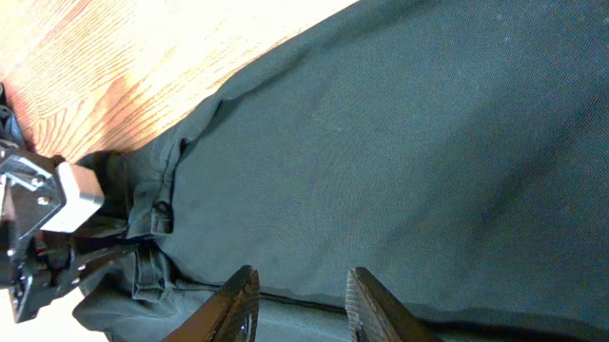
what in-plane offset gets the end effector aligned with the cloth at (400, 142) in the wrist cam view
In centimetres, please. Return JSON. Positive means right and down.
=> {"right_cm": 5.9, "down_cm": -0.8}
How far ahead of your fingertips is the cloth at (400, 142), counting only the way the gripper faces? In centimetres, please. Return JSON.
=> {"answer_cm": 10.7}
